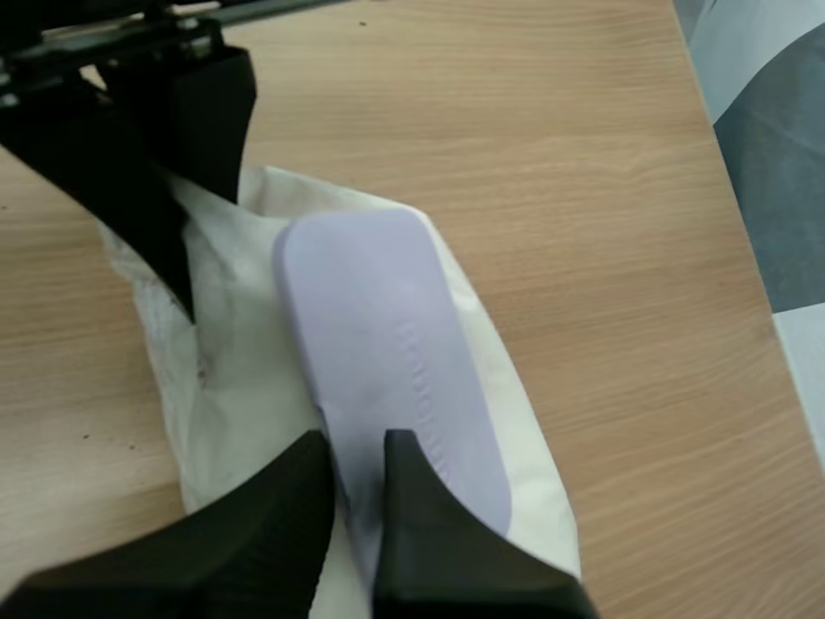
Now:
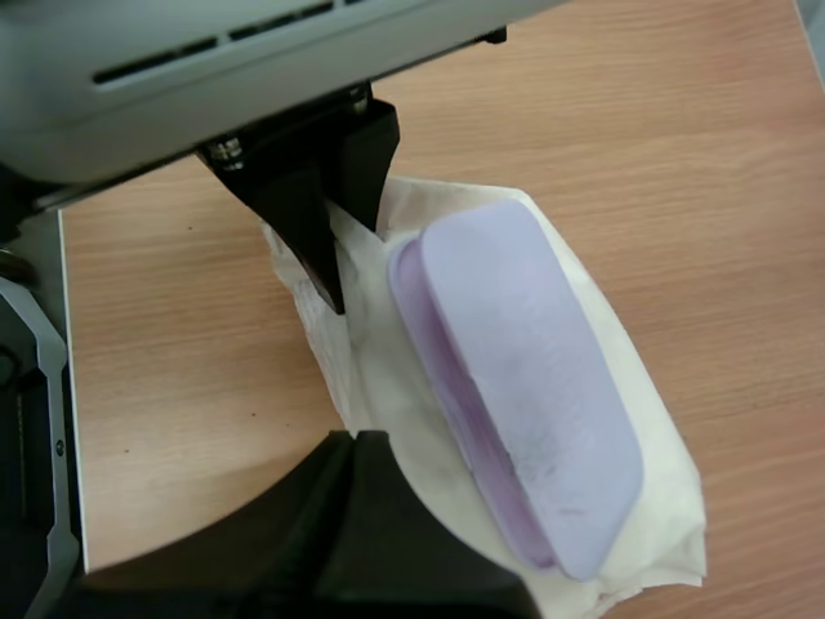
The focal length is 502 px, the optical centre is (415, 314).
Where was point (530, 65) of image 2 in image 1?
[425, 51]
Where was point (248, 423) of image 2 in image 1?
[78, 447]
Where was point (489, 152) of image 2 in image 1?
[379, 140]
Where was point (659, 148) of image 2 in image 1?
[555, 147]
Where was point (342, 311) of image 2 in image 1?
[191, 313]
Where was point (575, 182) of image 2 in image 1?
[470, 176]
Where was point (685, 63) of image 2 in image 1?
[579, 65]
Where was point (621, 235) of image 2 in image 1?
[518, 233]
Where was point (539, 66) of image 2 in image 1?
[434, 53]
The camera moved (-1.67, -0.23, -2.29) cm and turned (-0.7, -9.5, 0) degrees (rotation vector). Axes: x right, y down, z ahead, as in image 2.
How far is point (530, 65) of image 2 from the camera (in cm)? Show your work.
In image 1: (425, 51)
Lens distortion: small
Corrected for the turn = (425, 51) rotated by (0.7, 9.5, 0) degrees = (510, 38)
Disparity in y = 38 - 65 = -27 px
Pixels from centre = 38 - 314 = -276 px
Depth = (focal length * move down - pixels from centre * move ahead) / disparity = (502 * (-0.23) - (-276) * (-2.29)) / (-27) = (-115.46 - 632.04) / (-27) = -747.5 / (-27) = 27.7 cm
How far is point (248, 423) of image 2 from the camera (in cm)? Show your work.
In image 1: (78, 447)
Lens distortion: small
Corrected for the turn = (78, 447) rotated by (0.7, 9.5, 0) degrees = (188, 429)
Disparity in x = 188 - 248 = -60 px
Pixels from centre = 188 - 415 = -227 px
Depth = (focal length * move right - pixels from centre * move ahead) / disparity = (502 * (-1.67) - (-227) * (-2.29)) / (-60) = (-838.34 - 519.83) / (-60) = -1358.17 / (-60) = 22.6 cm
